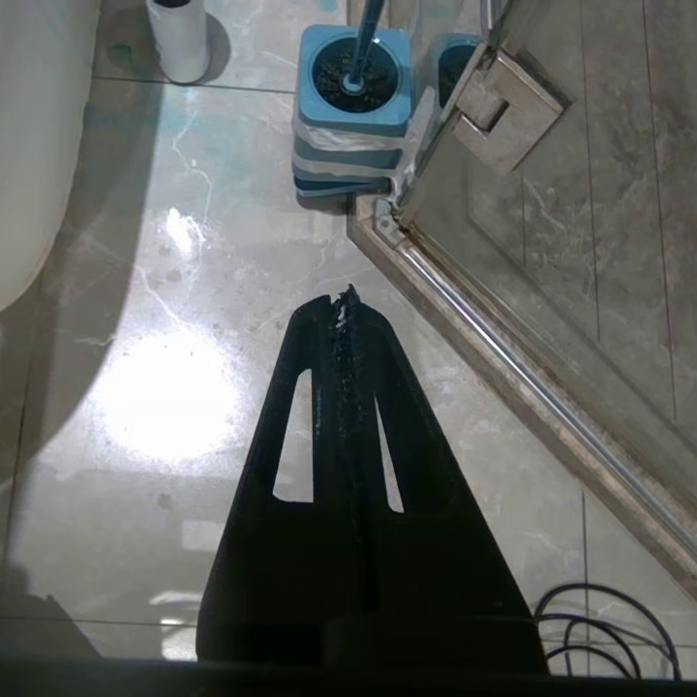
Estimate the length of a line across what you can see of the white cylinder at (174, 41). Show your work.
Physical size ≈ 5.6 cm
Opposite edges: (155, 43), (206, 39)
Size in the image = sqrt((206 - 155)^2 + (43 - 39)^2) = 51 px
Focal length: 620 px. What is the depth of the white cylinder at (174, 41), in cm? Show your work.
Depth = focal length * physical size / size in the image = 620 * 5.6 / 51 = 68.1 cm
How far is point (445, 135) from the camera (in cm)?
49.4
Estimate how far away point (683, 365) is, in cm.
47.7
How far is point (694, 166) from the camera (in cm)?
36.3
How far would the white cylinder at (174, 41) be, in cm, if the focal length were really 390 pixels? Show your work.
Depth = focal length * physical size / size in the image = 390 * 5.6 / 51 = 42.8 cm
